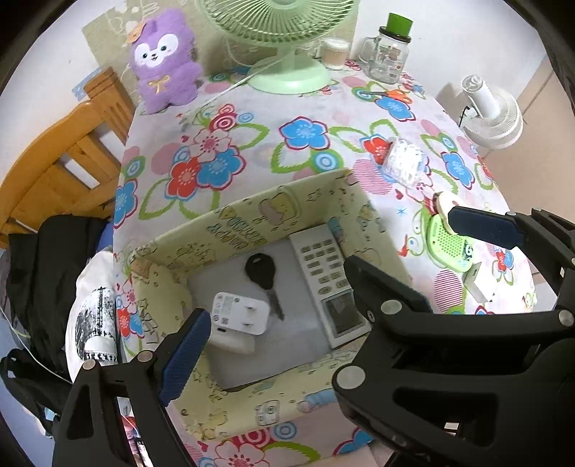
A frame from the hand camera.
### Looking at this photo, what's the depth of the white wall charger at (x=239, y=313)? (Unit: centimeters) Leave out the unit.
16.8

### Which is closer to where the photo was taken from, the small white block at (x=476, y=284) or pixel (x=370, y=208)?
pixel (x=370, y=208)

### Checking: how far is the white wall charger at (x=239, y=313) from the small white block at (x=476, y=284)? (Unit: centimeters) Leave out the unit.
29.6

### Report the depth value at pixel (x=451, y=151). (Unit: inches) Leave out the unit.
12.2

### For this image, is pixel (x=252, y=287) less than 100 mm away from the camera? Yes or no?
no

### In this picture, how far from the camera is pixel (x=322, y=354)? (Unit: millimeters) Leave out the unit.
210

